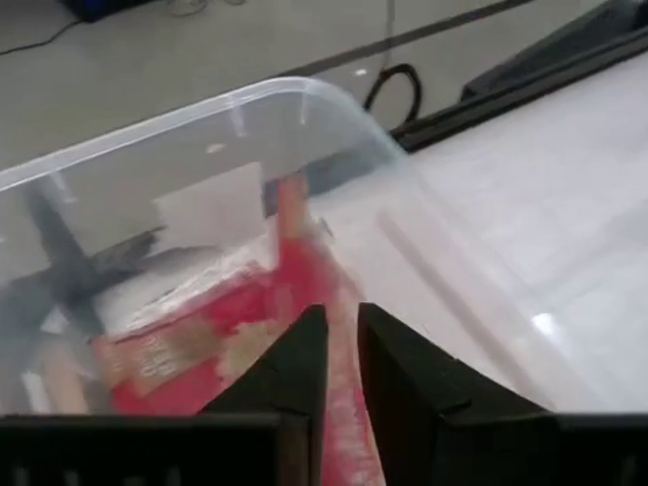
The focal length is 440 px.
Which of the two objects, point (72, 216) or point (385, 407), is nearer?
point (385, 407)

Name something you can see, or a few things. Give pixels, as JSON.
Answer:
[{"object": "red bag", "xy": [334, 324]}]

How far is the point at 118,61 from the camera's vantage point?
204.6cm

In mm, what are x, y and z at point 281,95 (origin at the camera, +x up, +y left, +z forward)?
(75, 22, 221)

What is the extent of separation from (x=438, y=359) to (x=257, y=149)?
187 mm

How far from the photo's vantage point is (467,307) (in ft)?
1.093

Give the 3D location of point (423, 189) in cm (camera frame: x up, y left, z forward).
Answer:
(4.7, -8.7, 39.4)

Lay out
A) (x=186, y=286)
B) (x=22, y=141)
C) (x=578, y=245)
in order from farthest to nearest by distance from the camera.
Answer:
(x=22, y=141) → (x=578, y=245) → (x=186, y=286)

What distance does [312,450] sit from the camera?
6.6 cm

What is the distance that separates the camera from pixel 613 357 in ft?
1.047

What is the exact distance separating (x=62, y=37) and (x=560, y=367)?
8.544 feet

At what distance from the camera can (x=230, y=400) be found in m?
0.060

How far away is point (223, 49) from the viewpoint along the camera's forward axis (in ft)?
6.959

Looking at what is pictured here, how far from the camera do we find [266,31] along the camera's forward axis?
2215 millimetres

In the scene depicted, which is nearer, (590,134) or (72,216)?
(72,216)

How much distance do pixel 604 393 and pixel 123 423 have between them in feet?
1.153

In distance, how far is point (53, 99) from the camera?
6.188ft

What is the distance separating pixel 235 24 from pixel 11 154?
1235 mm
